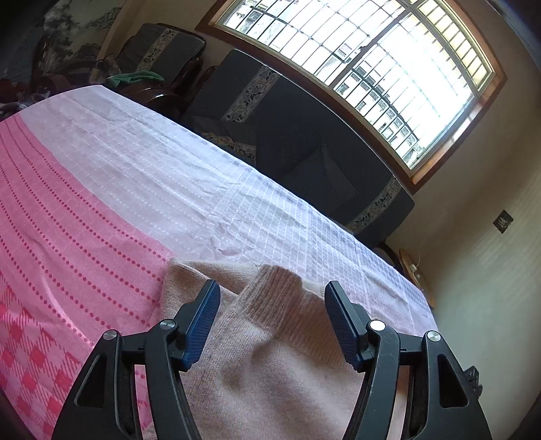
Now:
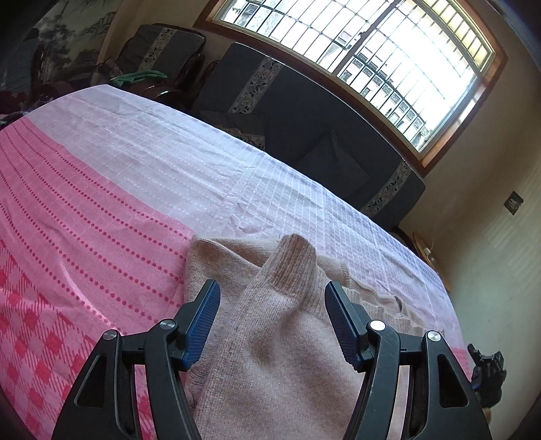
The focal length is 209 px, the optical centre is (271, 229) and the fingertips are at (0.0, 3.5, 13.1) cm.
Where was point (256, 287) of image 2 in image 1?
[232, 317]
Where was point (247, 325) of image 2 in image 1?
[220, 354]
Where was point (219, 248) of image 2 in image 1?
[195, 275]
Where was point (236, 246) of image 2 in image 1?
[213, 271]
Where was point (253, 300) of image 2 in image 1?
[228, 330]
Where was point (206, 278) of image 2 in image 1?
[181, 303]
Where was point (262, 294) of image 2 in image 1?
[237, 324]
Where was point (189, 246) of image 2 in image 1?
[167, 269]
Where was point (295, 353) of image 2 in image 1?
[266, 380]
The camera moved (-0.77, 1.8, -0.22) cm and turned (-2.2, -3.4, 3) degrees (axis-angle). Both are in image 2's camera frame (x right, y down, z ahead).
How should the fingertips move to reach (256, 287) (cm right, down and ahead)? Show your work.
Same point in image 1: (232, 317)
Lens distortion: too large to triangulate
Depth ~ 14.8 cm
Right of the camera ~ -1.1 cm
Down from the camera ~ 4.3 cm
Offset = (right, down, depth) - fingertips = (-1.1, 4.3, 14.8) - (0.0, 3.5, 13.1) = (-1.1, 0.8, 1.7) cm
Would closing now pinch that exact spot? maybe
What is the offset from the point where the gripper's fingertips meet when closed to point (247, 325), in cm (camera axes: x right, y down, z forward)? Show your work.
Same point in image 1: (220, 354)
Lens distortion: too large to triangulate
Depth ~ 12.4 cm
Right of the camera ~ -1.6 cm
Down from the camera ~ 6.2 cm
Offset = (right, down, depth) - fingertips = (-1.6, 6.2, 12.4) - (0.0, 3.5, 13.1) = (-1.6, 2.7, -0.7) cm
Would closing now pinch that exact spot? no
